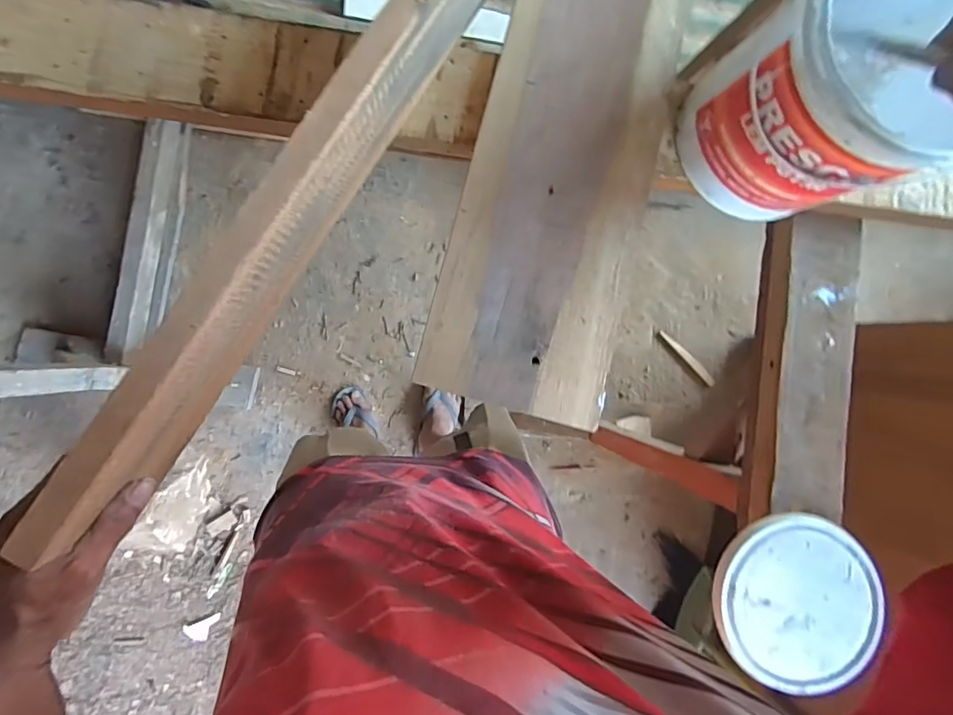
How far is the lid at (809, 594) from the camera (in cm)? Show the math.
Endpoints: (799, 512), (799, 699)
True size ~ 19.7 cm
Size in pixels = 699 - 512 = 187 px
Focal length ~ 500 px
Depth = focal length * true size / size in pixels = 500 * 19.7 / 187 = 52.7 cm
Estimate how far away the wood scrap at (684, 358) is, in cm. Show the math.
Endpoints: (656, 330), (711, 386)
True size ~ 21.8 cm
Size in pixels = sqrt((711 - 656)**2 + (386 - 330)**2) = 78 px
Depth = focal length * true size / size in pixels = 500 * 21.8 / 78 = 139.7 cm
